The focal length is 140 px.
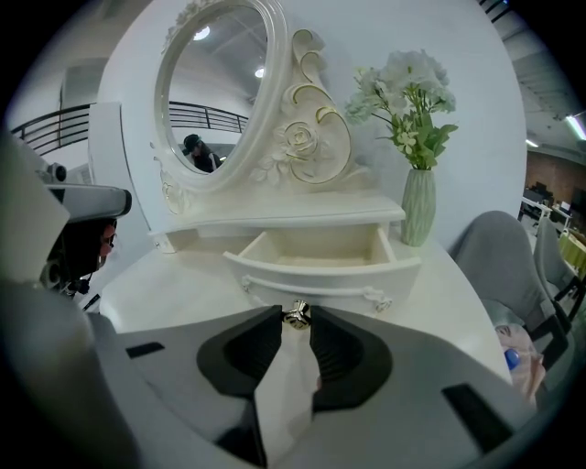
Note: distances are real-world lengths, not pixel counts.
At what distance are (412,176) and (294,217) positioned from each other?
0.617 ft

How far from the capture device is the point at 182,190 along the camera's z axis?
0.381 m

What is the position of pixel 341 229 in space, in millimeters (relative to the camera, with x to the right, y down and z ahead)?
(55, -8, 160)

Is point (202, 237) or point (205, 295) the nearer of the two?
point (205, 295)

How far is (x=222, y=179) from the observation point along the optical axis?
30.2 cm

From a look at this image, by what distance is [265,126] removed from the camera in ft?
0.708

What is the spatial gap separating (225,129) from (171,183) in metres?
4.320

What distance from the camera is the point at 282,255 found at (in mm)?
217

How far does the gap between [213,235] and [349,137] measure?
457mm

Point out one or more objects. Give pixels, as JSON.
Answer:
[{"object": "small white drawer", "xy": [320, 274]}]

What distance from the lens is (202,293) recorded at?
20.4 cm

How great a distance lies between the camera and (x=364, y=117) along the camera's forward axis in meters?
0.124

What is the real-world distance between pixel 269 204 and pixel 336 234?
143mm

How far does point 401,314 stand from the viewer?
0.392ft

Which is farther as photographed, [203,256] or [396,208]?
[203,256]

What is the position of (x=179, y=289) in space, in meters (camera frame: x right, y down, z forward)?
(-0.234, 0.107, 0.221)

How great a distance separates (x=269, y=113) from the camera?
7.86 inches

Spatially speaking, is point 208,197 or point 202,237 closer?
point 208,197
